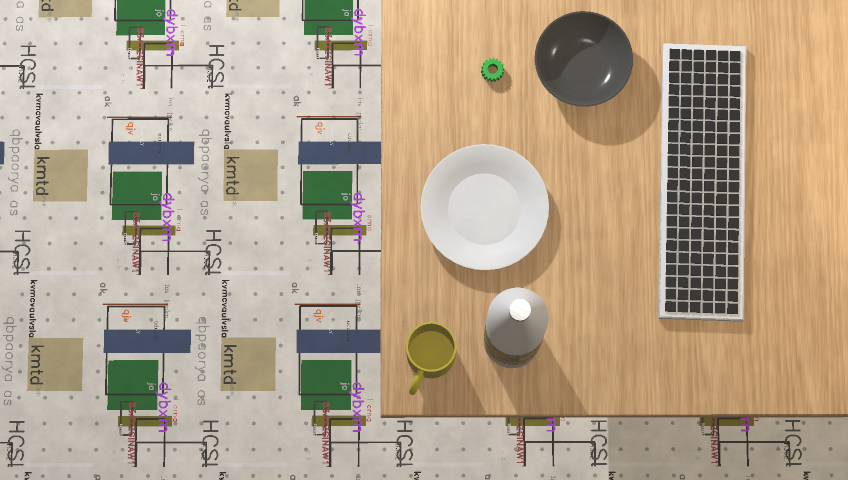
Distance of the bowl near (583, 58) from the lens? Answer in metres.
Answer: ~3.55 m
I'm wondering how far the bottle near (515, 327) is from the plate near (484, 207). Answer in metres.
Answer: ~0.36 m
how far away is the gear near (491, 64) from the bowl near (583, 58)
Answer in metres.
Answer: ~0.15 m
Quick check: how far is the spot at (734, 386) from the spot at (575, 26)? Answer in metres.
Answer: ~0.61 m
What is the Euclidean distance between the spot at (479, 262) and the spot at (50, 24)? Answer in metres.
Answer: ~1.25 m
I'd like to know the distance between the spot at (670, 118) and the spot at (338, 315). Answer in metres.
Answer: ~0.95 m
